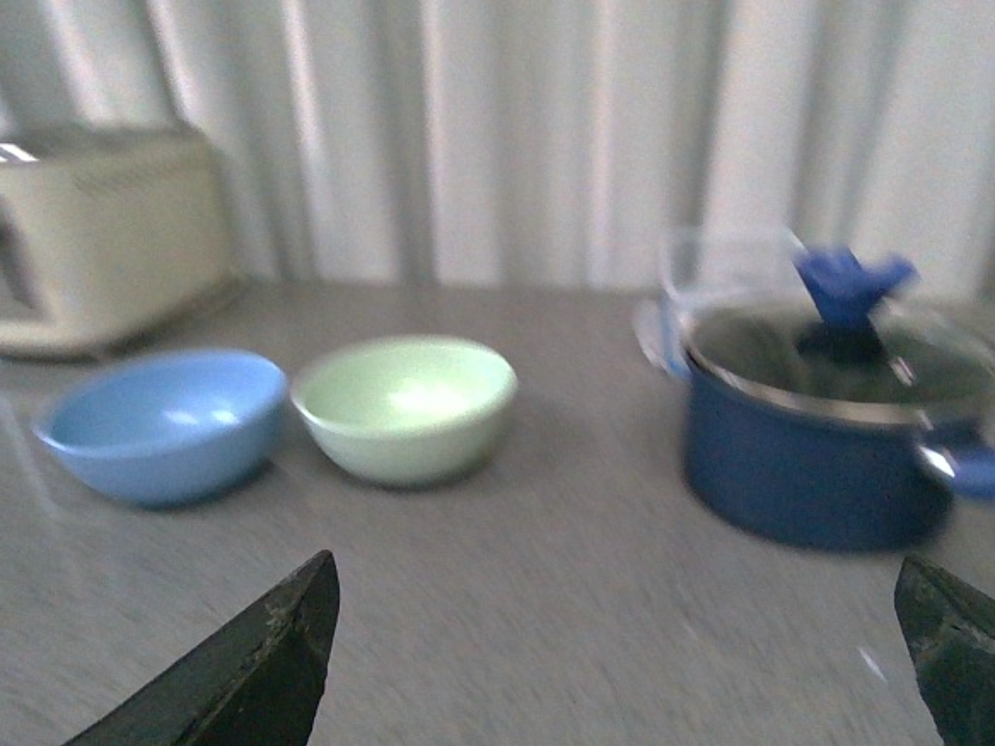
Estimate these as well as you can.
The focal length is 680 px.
Prompt: Test item: indicate whether the blue bowl at (145, 419) is located left or right of the gripper.
Response: Confirmed: left.

Prompt: After a 200 mm push forward along its pointing axis, is the end effector still shy of the blue bowl at (145, 419)? Reply YES or NO.
Response: YES

Prompt: Teleop check — nudging the hand 710 mm forward, would it still be short of the green bowl at (407, 410)? Reply YES or NO.
Response: NO

Prompt: left or right to line up w/ the green bowl at (407, 410)?
Response: Should be left.

